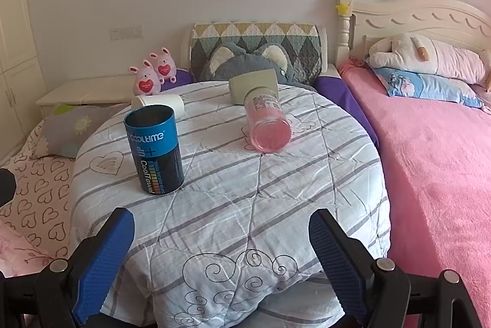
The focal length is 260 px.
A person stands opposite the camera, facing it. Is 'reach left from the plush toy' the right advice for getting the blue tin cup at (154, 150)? No.
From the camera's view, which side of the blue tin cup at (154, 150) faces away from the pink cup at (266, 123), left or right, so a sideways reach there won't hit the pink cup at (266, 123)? Left.
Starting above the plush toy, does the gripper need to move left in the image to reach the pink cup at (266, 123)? Yes.
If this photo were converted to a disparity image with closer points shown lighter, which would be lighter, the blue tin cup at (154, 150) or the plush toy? The blue tin cup.
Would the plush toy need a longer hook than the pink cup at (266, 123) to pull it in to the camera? Yes.
